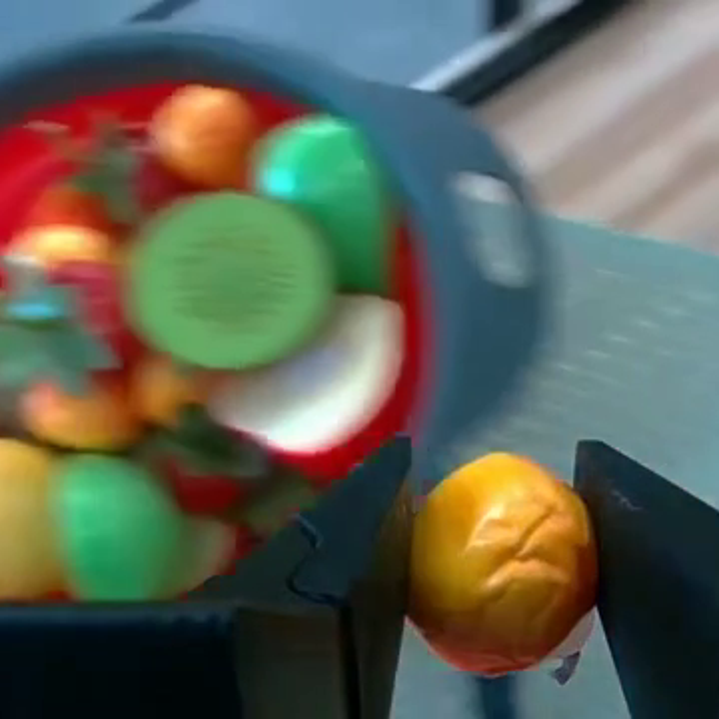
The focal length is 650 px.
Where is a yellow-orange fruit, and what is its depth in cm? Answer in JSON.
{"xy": [504, 540], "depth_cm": 8.7}
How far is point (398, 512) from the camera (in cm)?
8.3
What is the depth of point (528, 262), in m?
0.165
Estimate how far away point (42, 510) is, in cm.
17.0
